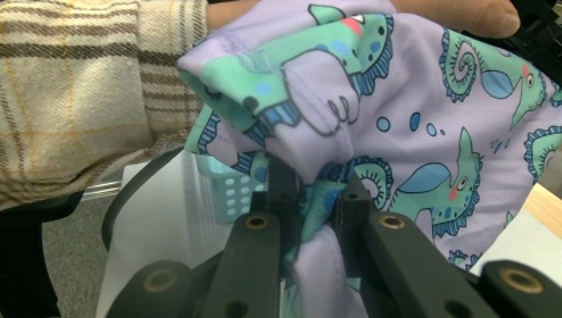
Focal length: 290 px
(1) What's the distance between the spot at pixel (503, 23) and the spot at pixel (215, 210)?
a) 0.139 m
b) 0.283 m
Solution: b
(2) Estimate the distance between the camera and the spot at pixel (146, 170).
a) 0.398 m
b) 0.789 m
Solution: a
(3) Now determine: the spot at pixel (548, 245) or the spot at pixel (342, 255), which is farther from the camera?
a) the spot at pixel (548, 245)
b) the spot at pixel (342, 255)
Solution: a
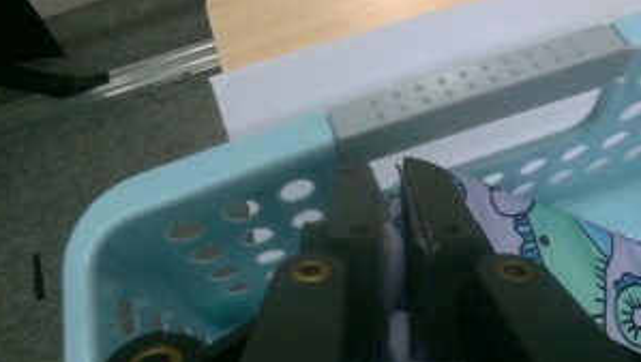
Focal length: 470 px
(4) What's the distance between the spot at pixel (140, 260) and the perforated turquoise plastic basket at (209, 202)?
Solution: 0.025 m
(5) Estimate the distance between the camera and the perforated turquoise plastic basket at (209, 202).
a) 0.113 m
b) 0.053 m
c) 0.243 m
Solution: a
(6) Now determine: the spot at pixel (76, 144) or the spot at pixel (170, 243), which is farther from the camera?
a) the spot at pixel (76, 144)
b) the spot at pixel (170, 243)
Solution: a
